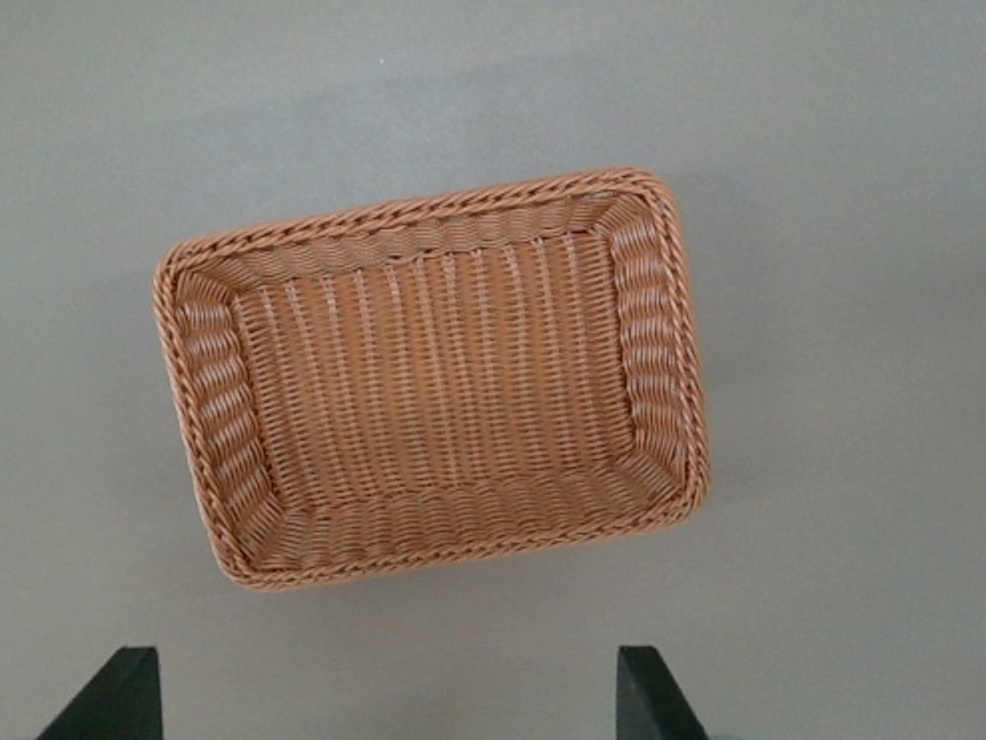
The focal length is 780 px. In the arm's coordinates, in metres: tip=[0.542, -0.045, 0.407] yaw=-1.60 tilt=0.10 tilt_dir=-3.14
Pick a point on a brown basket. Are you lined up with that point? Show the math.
Brown basket: pixel (434, 381)
Going straight down, the gripper lands at: (423, 353)
Error right in the picture ≈ 0.007 m
Error up in the picture ≈ -0.021 m
Picture right, in the arm's axes = (cos(yaw), sin(yaw)) = (cos(-1.60), sin(-1.60)) = (-0.029, -1.000)
Picture up, in the arm's axes = (-sin(yaw), cos(yaw)) = (1.000, -0.029)
Move = error right × picture right + error up × picture up = 0.007 × (-0.029, -1.000) + (-0.021) × (1.000, -0.029) = (-0.021, -0.006) m
Goal = tip + move = (0.542, -0.045) + (-0.021, -0.006) = (0.521, -0.051) m
Distance to move = √((-0.021)² + (-0.006)²) = 0.022 m
Lined up (within 0.02 m)? 0.022 ≥ 0.02, so no
